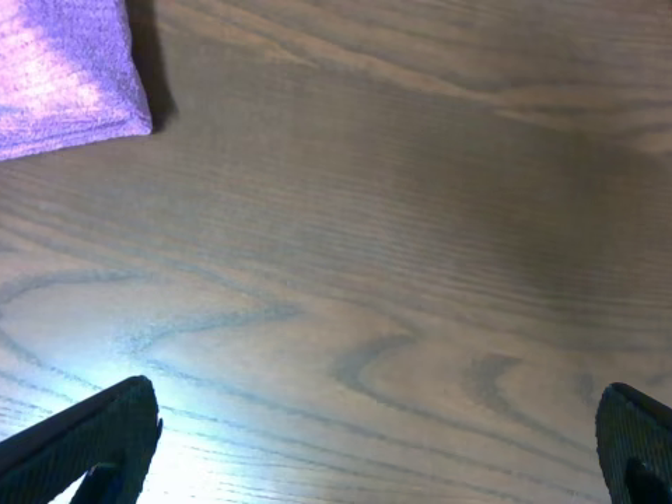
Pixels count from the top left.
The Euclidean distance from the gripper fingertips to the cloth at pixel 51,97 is 0.314 metres.
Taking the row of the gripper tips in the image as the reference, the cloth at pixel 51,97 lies above it.
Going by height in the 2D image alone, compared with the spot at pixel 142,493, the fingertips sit higher.
